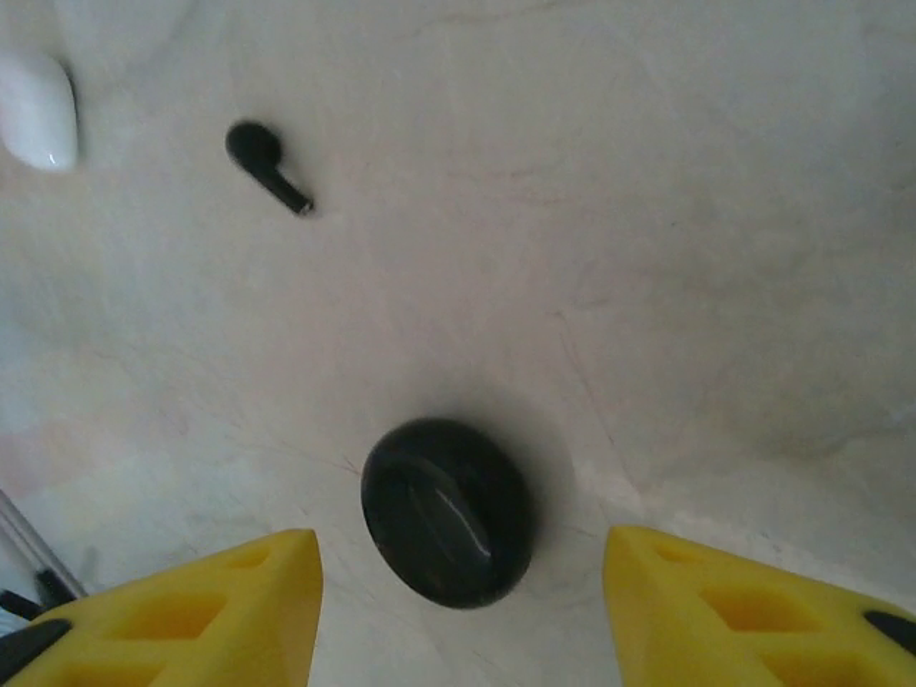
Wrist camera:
If the gripper visits the black earbud near (268,163) and then comes home, is the outward part of the trip rightward as seen from the wrist camera?
no
Should the camera pan left to bring the white case near (36,109) to the centre of the shot?
yes
From the camera's view, which way would the black earbud near (268,163) have to be slid to move it away from the gripper, left or right?
left
